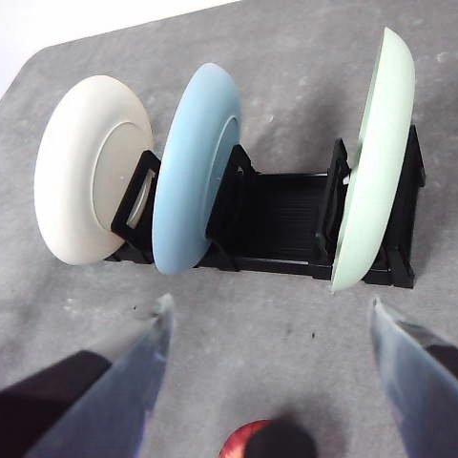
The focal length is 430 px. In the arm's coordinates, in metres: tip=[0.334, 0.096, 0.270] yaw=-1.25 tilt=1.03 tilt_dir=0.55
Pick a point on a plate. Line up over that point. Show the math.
Plate: pixel (96, 135)
Going straight down, the gripper lands at: (388, 443)
Offset right in the image ≈ -0.206 m
Offset up in the image ≈ 0.241 m
Image right, in the arm's axes = (cos(yaw), sin(yaw)) = (cos(-1.25), sin(-1.25)) = (0.315, -0.949)
Image up, in the arm's axes = (-sin(yaw), cos(yaw)) = (0.949, 0.315)
Move = offset right × image right + offset up × image up = -0.206 × (0.315, -0.949) + 0.241 × (0.949, 0.315) = (0.164, 0.271) m
Goal = tip + move = (0.334, 0.096) + (0.164, 0.271) = (0.498, 0.367) m
Distance to move = √(0.164² + 0.271²) = 0.317 m
Already lined up (within 0.02 m)? 0.317 ≥ 0.02, so no
